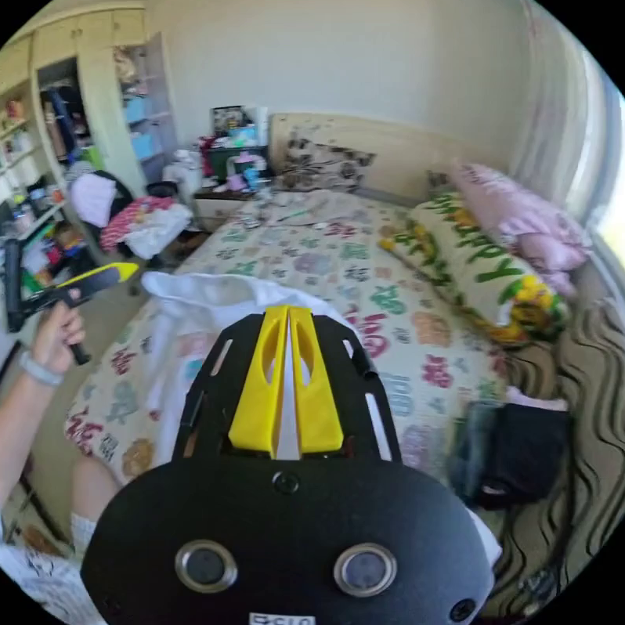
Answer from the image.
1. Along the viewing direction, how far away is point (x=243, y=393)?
approximately 7.0 cm
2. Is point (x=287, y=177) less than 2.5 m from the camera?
yes
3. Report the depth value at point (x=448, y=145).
approximately 128.2 cm
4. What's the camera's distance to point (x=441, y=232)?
approximately 98.3 cm
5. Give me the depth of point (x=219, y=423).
approximately 6.0 cm
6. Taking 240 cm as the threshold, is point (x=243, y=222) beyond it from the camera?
no
